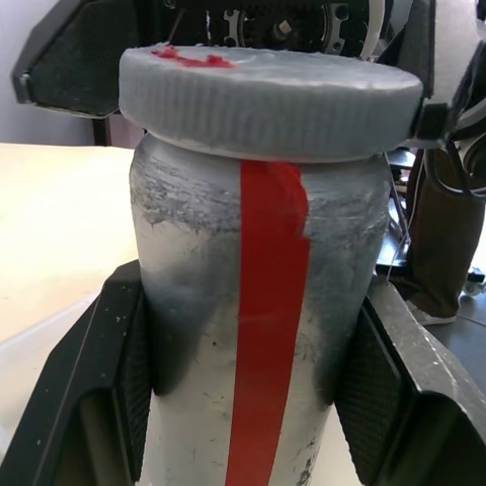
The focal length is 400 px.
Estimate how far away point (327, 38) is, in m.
0.105
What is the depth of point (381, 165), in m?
0.062
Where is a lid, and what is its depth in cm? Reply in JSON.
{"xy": [268, 105], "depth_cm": 5.3}
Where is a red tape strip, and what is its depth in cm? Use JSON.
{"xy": [273, 194], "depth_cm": 5.6}
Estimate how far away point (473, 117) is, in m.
0.246
